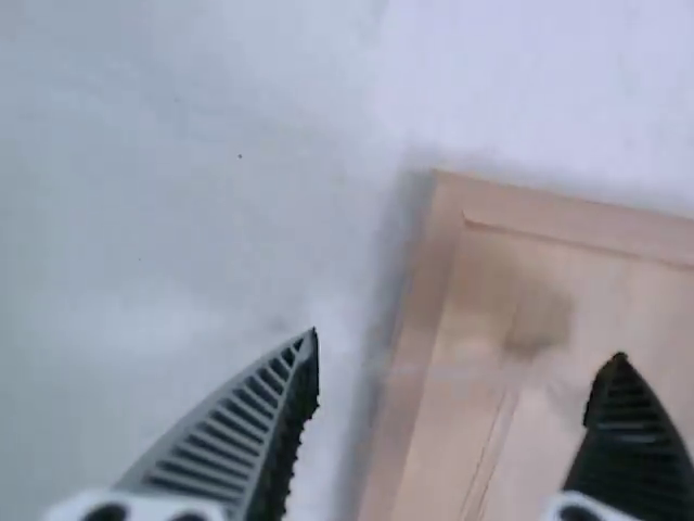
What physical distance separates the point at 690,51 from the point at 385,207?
76mm

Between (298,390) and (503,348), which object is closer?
(298,390)

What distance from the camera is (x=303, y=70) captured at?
4.36 inches

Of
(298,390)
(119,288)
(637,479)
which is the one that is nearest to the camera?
(637,479)

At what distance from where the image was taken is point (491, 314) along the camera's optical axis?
12.5 centimetres

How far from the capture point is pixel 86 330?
0.420 feet

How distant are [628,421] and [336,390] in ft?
0.224

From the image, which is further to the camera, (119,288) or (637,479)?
(119,288)

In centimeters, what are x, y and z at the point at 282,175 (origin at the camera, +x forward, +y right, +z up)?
(11.7, -1.5, 2.1)

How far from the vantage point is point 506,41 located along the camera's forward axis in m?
0.109

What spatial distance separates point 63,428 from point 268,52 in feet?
0.372

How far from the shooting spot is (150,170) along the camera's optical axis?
0.117 meters

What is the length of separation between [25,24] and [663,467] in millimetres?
155

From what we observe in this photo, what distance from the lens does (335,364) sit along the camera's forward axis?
0.129 metres

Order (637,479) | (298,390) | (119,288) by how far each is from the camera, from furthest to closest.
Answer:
(119,288) → (298,390) → (637,479)

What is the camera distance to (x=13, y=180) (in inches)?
4.66

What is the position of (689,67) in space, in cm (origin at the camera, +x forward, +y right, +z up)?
(10.9, 7.7, 4.4)

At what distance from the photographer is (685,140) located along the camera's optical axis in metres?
0.113

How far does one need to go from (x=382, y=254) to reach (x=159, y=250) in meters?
0.055

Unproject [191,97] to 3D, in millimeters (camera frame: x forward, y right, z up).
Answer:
(113, -36, 38)

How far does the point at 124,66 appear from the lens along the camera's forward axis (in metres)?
0.111

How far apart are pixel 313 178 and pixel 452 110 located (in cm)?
3.6

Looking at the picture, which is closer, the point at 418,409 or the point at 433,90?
the point at 433,90
